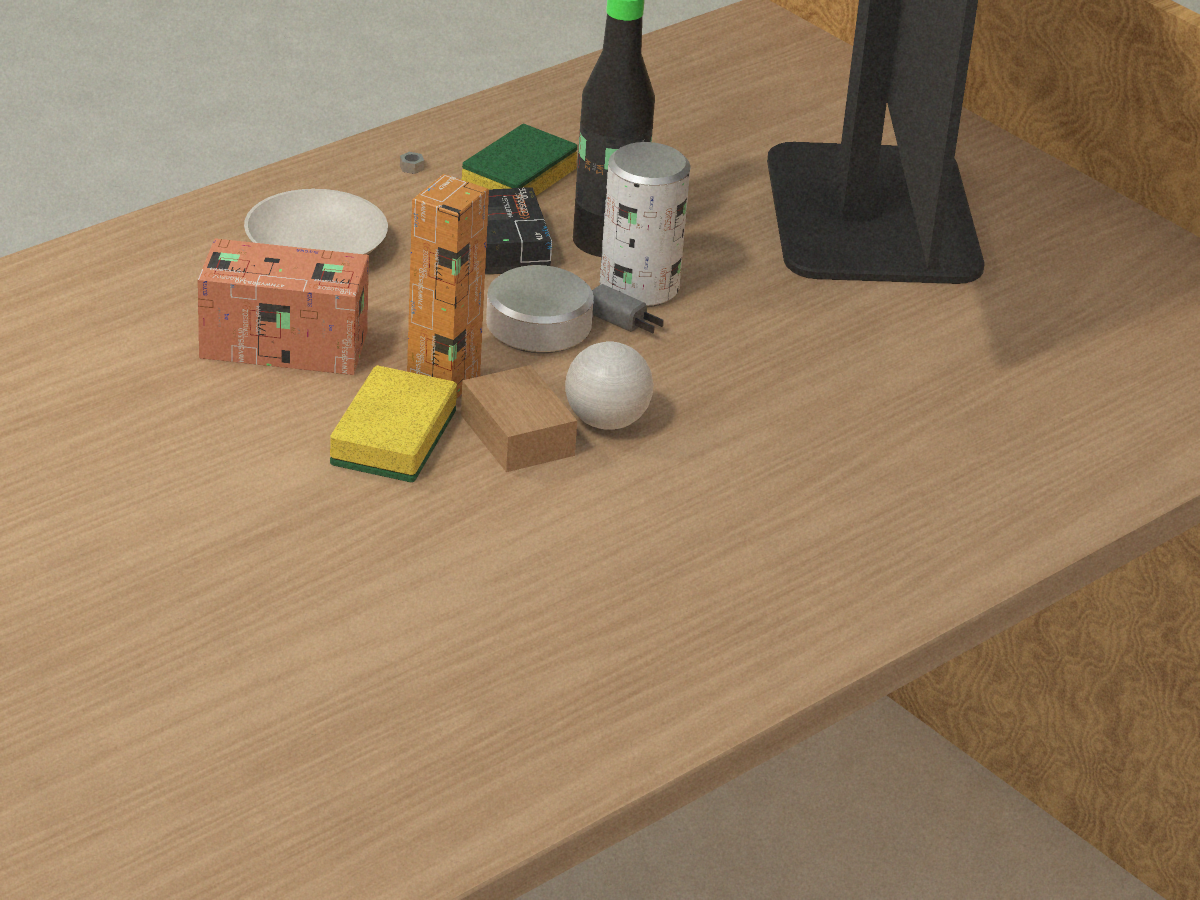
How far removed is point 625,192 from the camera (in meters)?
2.356

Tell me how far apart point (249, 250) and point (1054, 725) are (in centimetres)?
105.0

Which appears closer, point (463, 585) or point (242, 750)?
point (242, 750)

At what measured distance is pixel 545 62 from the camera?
13.928ft

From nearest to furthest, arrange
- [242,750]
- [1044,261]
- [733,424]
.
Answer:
[242,750] → [733,424] → [1044,261]

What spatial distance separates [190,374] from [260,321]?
6.9 centimetres

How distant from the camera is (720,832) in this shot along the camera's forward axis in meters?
2.936

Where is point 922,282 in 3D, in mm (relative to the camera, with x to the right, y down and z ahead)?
(270, -140, 2475)

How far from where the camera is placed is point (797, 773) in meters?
3.016

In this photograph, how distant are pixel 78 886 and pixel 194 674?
21.5 cm

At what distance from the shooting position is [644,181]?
234.6 cm

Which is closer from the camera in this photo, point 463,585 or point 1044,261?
point 463,585

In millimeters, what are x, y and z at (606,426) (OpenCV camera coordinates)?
(5, -18, 2247)

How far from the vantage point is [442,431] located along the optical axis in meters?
2.248

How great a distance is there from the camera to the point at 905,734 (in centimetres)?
307.6

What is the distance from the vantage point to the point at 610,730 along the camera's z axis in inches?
77.98

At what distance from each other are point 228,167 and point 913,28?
1.758 meters
